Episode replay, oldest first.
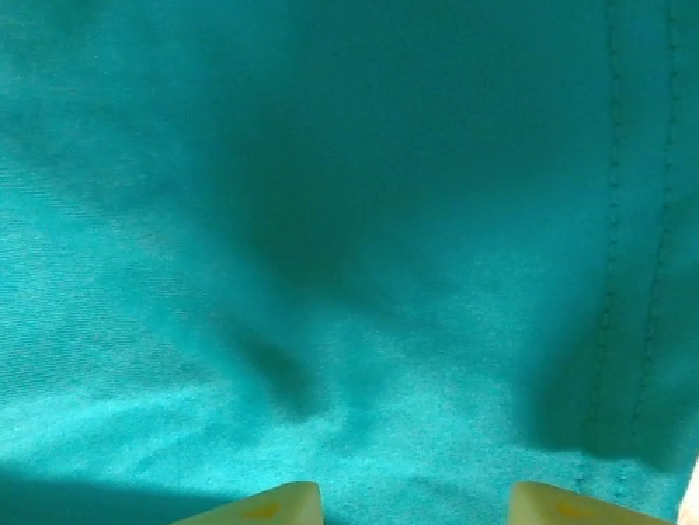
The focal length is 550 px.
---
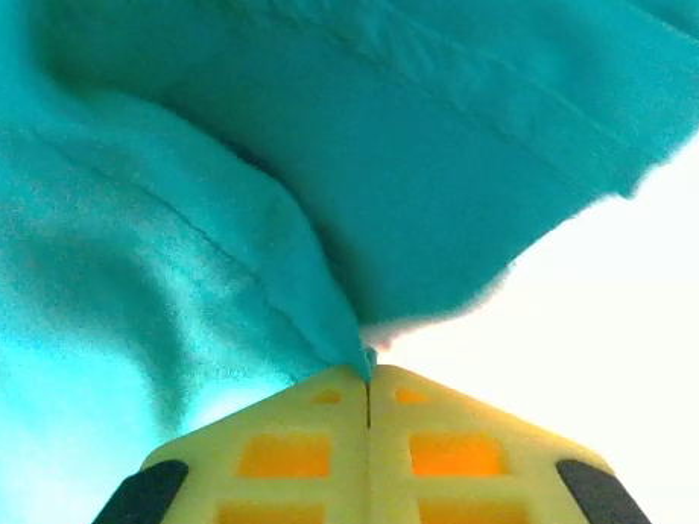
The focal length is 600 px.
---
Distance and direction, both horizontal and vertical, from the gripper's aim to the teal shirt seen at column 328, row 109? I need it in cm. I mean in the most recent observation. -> left 0.6, up 4.3
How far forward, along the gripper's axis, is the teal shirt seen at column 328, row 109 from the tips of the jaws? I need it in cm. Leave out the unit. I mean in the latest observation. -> 1.3
